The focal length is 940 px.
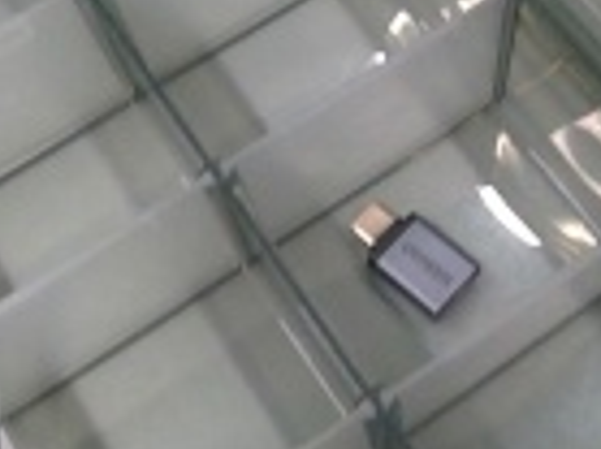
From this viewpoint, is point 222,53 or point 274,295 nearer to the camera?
point 274,295

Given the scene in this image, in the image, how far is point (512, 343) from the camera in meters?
0.166

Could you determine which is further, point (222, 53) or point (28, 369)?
point (222, 53)

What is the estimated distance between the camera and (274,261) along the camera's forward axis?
0.159 meters

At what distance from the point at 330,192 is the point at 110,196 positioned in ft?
0.161

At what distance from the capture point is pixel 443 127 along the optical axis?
0.648 feet

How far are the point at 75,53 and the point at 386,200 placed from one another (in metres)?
0.070

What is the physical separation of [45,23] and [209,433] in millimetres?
84

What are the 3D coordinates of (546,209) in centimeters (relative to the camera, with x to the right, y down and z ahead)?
(5.2, -0.3, 19.3)

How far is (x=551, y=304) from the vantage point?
0.158m

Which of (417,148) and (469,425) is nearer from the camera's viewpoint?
(469,425)

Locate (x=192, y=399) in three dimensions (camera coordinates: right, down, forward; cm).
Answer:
(-2.1, 3.5, 18.7)

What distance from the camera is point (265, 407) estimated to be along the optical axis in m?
0.184

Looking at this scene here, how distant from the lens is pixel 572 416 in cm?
17.7

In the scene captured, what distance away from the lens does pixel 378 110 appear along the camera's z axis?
0.575 ft

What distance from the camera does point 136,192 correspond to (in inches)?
8.07

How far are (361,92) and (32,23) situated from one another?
63mm

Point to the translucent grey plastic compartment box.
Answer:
(92, 230)
